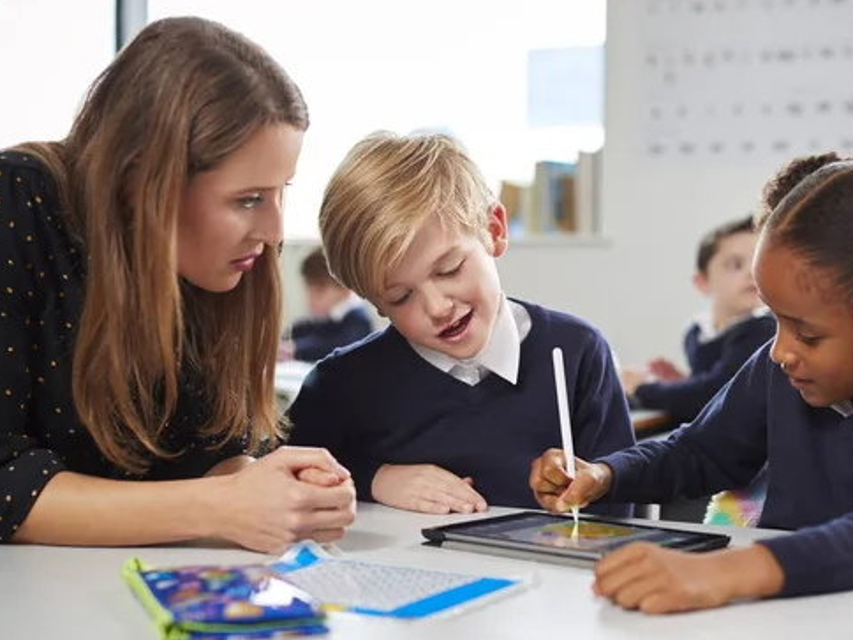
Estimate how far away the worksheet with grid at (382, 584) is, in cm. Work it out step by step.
Edges: (271, 564), (488, 601)
Actual size ~ 19.7 cm
Apparent size = sqrt((488 - 271)**2 + (601 - 564)**2) = 220 px
Focal length ~ 1260 px
Depth = focal length * actual size / apparent size = 1260 * 19.7 / 220 = 112.8 cm
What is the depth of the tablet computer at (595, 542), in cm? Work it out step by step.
Edges: (430, 527), (706, 552)
Actual size ~ 29.4 cm
Apparent size = sqrt((706 - 430)**2 + (552 - 527)**2) = 277 px
Depth = focal length * actual size / apparent size = 1260 * 29.4 / 277 = 133.7 cm
